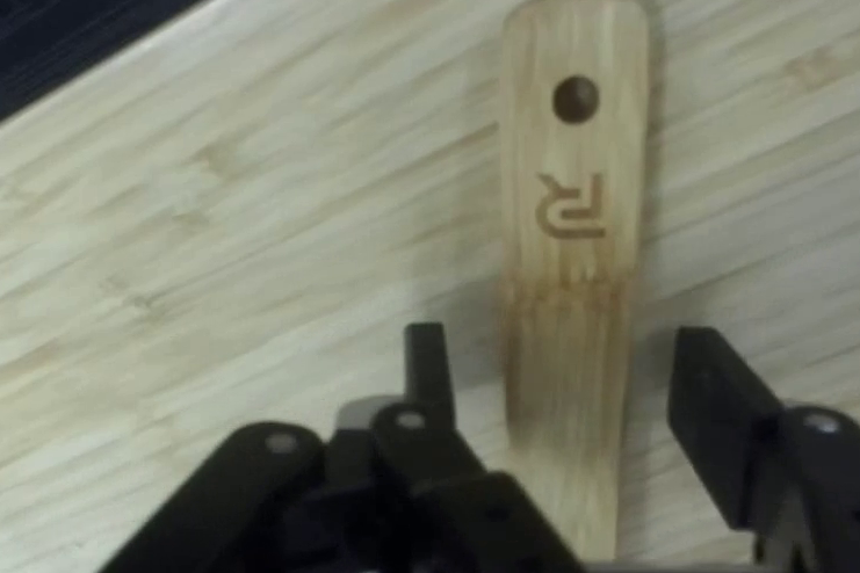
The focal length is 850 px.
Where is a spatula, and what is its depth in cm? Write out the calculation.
Location: (570, 261)
Edge pixels: (501, 270), (637, 274)
Apparent span = sqrt((637 - 501)^2 + (274 - 270)^2) = 136 px
True span ≈ 2.4 cm
Depth = focal length * true span / apparent span = 850 * 2.4 / 136 = 15.0 cm
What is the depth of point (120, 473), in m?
0.20
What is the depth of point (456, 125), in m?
0.16
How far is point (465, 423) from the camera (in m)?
0.19
